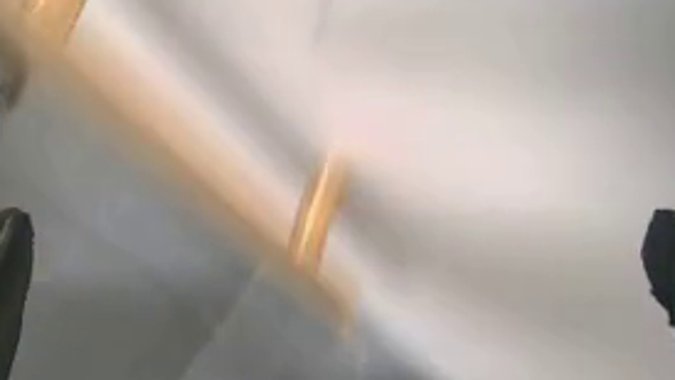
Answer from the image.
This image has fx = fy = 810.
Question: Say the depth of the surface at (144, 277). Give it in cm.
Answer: 87.9 cm

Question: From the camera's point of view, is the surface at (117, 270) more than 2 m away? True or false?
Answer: false

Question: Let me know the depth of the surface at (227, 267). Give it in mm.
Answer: 957 mm

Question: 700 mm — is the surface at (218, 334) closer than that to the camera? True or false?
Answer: false

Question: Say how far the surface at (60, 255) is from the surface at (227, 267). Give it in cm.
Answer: 21.7 cm

